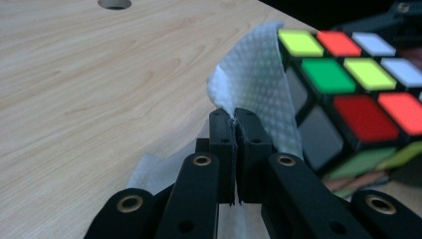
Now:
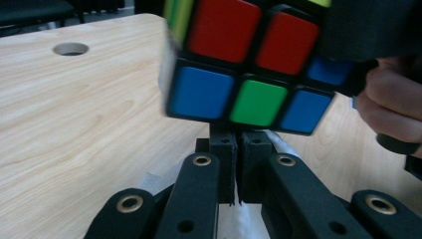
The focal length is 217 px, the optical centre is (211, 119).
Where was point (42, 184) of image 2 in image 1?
[109, 130]
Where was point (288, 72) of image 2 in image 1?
moved
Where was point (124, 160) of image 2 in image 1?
[178, 115]
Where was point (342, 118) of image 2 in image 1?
hidden
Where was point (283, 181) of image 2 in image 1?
on the gripper
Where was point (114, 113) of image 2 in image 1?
[164, 69]
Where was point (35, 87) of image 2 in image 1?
[88, 39]
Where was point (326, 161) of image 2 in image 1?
hidden
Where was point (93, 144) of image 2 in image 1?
[148, 98]
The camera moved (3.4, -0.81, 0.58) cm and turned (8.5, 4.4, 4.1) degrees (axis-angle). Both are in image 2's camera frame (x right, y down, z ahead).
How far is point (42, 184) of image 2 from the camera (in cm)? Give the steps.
Match in image 1: (109, 130)
Lens distortion: small
Without the rotation = (109, 130) rotated by (-8.5, -4.4, -4.1) degrees = (88, 172)
Shift in x = 88 − 42 = 46 px
Pixels from centre = 88 − 211 = -123 px
Depth = (focal length × move right − pixels from centre × move ahead) ÷ shift = (217 × 3.4 − (-123) × 0.58) ÷ 46 = (737.8 − (-71.34)) ÷ 46 = 809.14 ÷ 46 = 17.6 cm
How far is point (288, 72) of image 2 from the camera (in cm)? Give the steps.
Match in image 1: it moved, so can't triangulate
Depth by eye ≈ 5.6 cm
